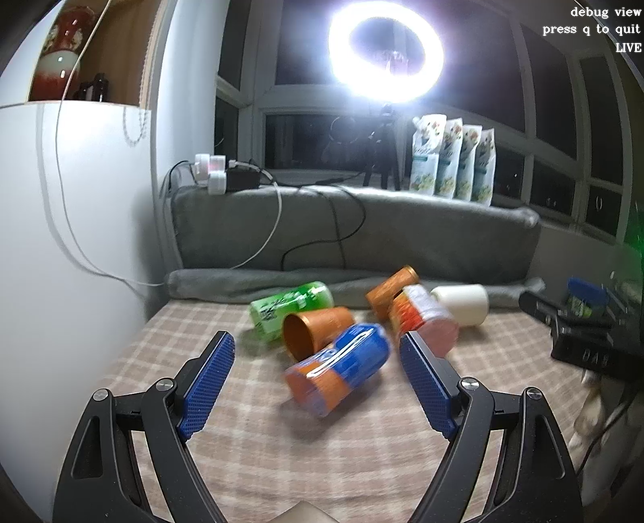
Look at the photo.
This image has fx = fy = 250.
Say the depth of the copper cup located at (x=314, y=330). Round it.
29 centimeters

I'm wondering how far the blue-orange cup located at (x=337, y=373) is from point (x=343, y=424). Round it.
6 centimeters

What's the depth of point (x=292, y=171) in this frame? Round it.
113 centimeters

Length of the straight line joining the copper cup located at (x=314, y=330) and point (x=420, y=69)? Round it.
58 centimeters

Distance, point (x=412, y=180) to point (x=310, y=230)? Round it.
35 centimeters

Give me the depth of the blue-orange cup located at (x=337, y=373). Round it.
23 centimeters

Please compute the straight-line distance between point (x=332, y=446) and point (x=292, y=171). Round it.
114 centimeters

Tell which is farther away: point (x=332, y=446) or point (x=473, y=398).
point (x=332, y=446)

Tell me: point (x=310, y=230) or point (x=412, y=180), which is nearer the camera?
point (x=310, y=230)

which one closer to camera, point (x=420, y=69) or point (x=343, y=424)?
point (x=343, y=424)

